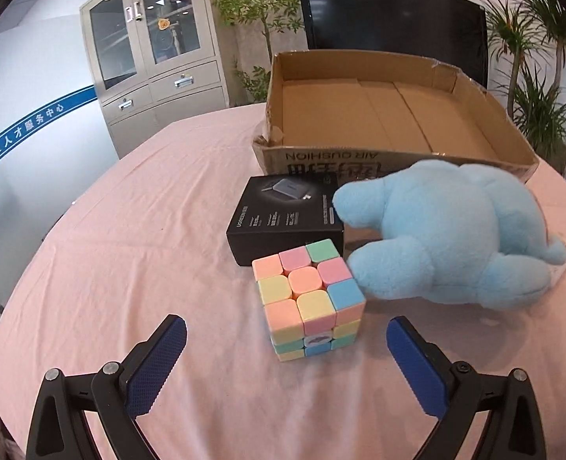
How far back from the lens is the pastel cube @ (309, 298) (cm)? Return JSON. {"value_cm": 11.8}
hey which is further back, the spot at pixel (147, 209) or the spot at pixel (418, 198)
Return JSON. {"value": "spot at pixel (147, 209)"}
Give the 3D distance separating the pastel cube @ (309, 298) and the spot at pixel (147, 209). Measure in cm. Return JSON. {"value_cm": 32.9}
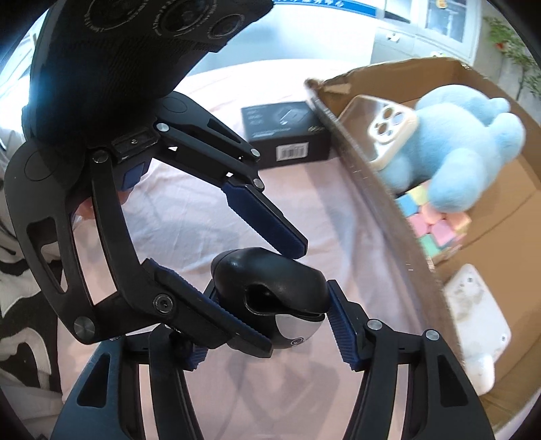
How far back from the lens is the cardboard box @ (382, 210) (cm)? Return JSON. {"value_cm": 13.8}
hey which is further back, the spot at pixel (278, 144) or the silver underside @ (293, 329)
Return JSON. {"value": "spot at pixel (278, 144)"}
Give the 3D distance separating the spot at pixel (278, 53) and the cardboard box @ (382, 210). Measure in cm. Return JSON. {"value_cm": 141.4}
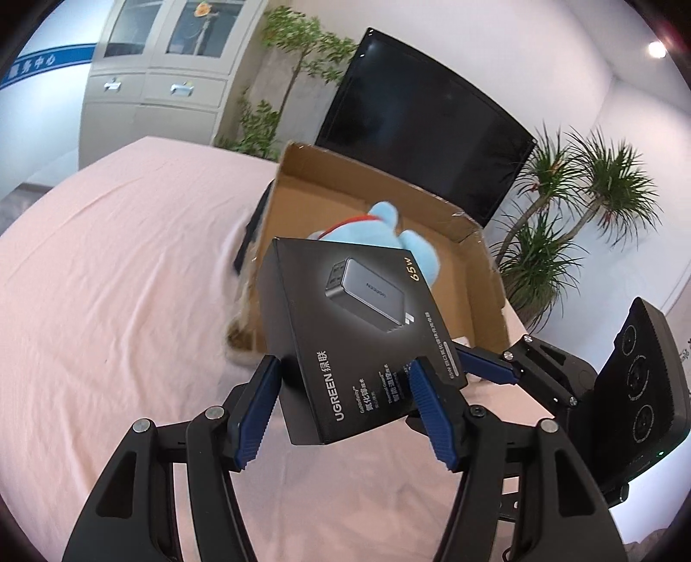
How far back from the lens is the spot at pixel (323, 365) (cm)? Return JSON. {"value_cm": 10.3}
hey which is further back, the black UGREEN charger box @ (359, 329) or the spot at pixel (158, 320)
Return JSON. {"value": "spot at pixel (158, 320)"}
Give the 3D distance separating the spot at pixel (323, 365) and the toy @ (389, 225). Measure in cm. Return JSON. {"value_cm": 23.4}
